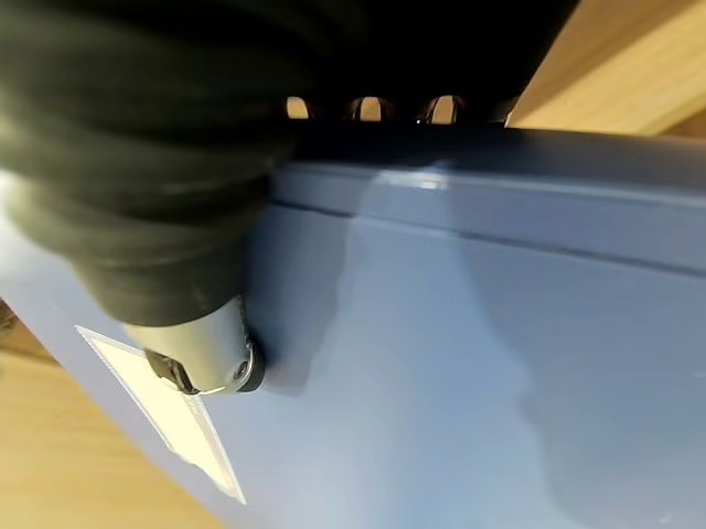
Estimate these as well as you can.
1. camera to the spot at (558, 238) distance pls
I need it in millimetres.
52 millimetres
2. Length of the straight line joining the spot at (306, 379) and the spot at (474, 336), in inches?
2.0 inches
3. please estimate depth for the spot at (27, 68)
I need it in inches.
1.6 inches
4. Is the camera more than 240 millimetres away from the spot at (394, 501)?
no
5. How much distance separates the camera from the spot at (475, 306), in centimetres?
6.6 centimetres
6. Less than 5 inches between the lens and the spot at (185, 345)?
yes
